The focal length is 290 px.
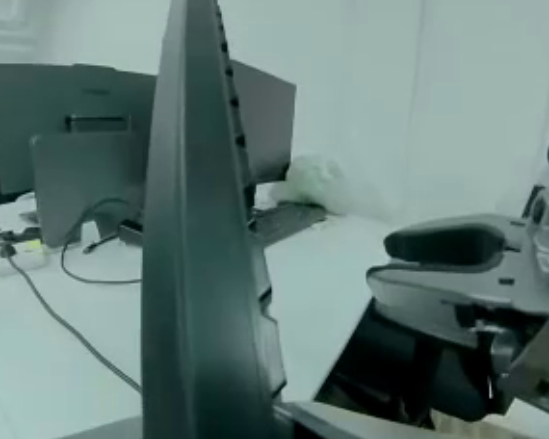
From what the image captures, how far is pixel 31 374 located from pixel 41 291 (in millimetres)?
204

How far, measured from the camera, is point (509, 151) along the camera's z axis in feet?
3.10

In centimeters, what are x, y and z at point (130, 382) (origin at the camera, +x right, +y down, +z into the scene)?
(-16.1, 17.9, 26.8)

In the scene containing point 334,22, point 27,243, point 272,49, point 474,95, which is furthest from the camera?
point 272,49

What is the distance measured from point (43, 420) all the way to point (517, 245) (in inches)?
17.07

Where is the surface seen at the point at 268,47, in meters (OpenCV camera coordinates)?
(-0.017, -0.837, 1.333)

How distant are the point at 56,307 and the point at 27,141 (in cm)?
50.1

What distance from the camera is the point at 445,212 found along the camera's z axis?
1080 millimetres

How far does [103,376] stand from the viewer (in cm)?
26.8

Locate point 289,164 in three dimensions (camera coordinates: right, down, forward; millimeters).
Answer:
(61, -216, 1144)

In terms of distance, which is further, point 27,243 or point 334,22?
point 334,22

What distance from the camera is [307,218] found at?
0.94m

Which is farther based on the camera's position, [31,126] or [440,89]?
[440,89]

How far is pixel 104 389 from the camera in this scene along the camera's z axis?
251 mm

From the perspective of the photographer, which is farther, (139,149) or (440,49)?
(440,49)

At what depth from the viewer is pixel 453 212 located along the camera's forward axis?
3.497ft

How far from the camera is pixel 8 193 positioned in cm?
58.5

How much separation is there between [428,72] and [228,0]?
3.518 feet

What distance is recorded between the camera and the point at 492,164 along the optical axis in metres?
0.98

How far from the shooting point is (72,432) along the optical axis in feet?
0.63

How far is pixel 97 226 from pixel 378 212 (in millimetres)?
1040

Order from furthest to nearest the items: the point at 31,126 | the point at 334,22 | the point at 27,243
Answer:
the point at 334,22 → the point at 31,126 → the point at 27,243

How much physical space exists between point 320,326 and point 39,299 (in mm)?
459
